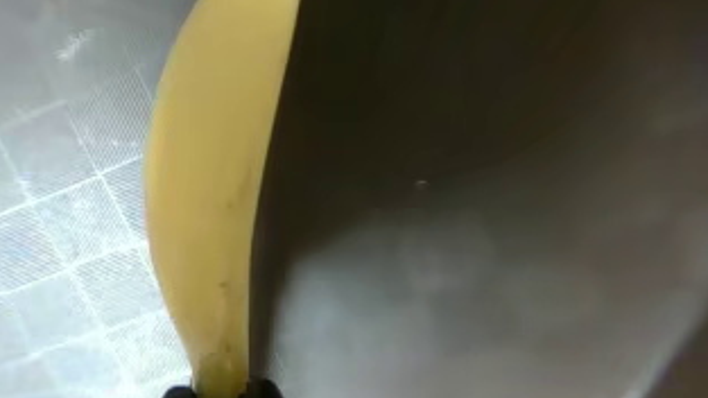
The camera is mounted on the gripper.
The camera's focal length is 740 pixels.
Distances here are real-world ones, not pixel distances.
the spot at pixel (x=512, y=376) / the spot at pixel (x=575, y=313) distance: 1.4 cm.
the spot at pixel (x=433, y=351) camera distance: 12.3 cm.
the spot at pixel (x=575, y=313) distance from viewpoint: 12.2 cm.
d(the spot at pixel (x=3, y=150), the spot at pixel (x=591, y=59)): 8.6 cm.
